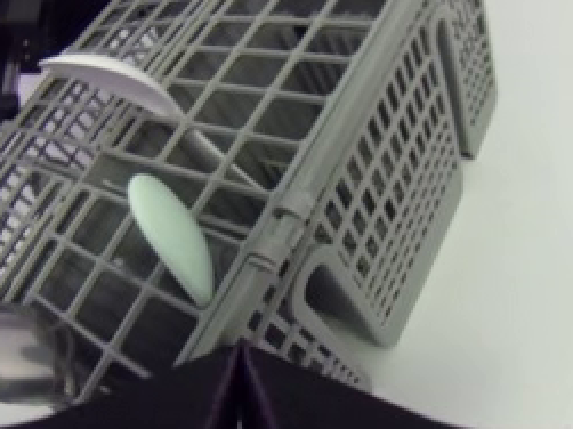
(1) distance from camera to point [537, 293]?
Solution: 19.4 cm
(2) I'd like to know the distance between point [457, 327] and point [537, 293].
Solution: 3.7 cm
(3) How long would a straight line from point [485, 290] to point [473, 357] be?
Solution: 2.9 cm
